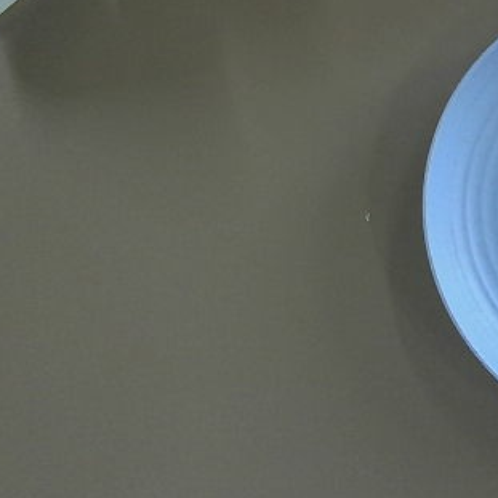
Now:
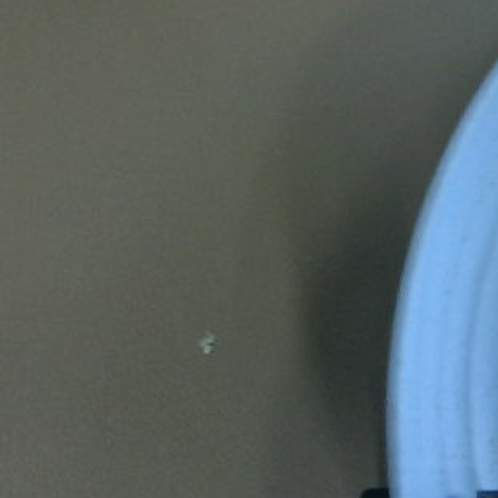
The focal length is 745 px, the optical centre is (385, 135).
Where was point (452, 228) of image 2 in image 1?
[449, 159]
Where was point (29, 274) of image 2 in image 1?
[292, 197]
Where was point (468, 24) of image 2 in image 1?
[454, 77]
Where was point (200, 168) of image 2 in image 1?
[352, 150]
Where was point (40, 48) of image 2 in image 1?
[286, 111]
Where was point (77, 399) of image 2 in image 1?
[316, 243]
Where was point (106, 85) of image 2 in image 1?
[312, 122]
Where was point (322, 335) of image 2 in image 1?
[407, 211]
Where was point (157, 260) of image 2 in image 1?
[339, 187]
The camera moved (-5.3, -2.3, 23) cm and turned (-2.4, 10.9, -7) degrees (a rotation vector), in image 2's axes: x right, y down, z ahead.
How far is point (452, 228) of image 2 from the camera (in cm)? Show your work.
In image 1: (449, 159)
Lens distortion: small
Corrected for the turn = (449, 159) rotated by (2.4, -10.9, 7) degrees = (306, 127)
Parallax in x = 306 - 452 = -146 px
Pixels from centre = 306 - 385 = -79 px
Depth = (focal length × move right - pixels from centre × move ahead) / parallax = (745 × (-5.3) - (-79) × 23) / (-146) = (-3948.5 - (-1817)) / (-146) = -2131.5 / (-146) = 14.6 cm
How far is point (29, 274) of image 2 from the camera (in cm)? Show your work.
In image 1: (292, 197)
Lens distortion: small
Corrected for the turn = (292, 197) rotated by (2.4, -10.9, 7) degrees = (138, 147)
Parallax in y = 147 - 274 = -127 px
Pixels from centre = 147 - 135 = 12 px
Depth = (focal length × move down - pixels from centre × move ahead) / parallax = (745 × (-2.3) - 12 × 23) / (-127) = (-1713.5 - 276) / (-127) = -1989.5 / (-127) = 15.7 cm
